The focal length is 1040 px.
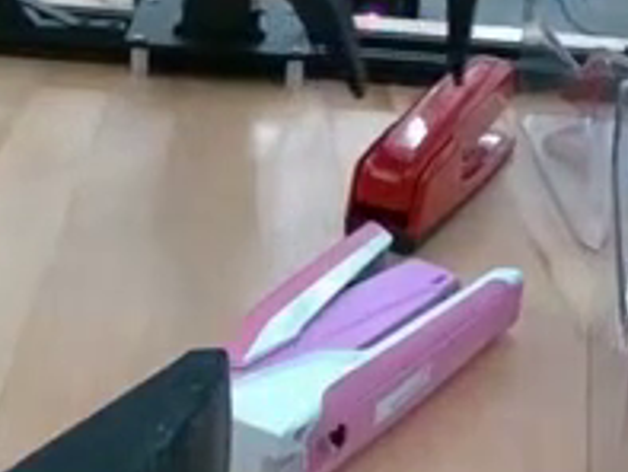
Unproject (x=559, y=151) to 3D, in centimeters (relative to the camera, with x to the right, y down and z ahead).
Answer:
(15.6, -5.4, 64.7)

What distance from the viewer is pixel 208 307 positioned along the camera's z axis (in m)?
0.444

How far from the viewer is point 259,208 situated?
1.762ft

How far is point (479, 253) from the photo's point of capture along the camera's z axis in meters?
0.514

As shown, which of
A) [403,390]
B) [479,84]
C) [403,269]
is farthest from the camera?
[479,84]

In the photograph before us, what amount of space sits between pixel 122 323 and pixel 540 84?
15.86 inches

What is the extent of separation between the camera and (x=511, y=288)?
42.6cm

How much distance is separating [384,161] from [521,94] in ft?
0.866

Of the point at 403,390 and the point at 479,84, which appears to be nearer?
the point at 403,390

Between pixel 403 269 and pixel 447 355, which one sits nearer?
pixel 447 355

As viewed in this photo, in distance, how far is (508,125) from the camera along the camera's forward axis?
2.227 feet

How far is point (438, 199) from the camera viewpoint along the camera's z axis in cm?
51.4

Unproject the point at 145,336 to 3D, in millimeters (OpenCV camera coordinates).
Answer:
(-67, 40, 422)

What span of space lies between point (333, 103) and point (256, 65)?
0.213ft

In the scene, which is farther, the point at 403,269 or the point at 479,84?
the point at 479,84

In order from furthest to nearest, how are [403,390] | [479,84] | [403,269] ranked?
[479,84] > [403,269] > [403,390]

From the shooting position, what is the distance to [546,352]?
0.434 m

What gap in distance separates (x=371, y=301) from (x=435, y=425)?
2.12 inches

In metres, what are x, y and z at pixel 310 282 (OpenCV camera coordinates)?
(0.000, 0.018, 0.401)

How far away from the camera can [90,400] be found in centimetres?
37.9

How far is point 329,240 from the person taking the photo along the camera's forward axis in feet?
1.686

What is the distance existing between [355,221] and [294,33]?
0.274 metres

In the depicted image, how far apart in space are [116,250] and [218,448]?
1.291 feet
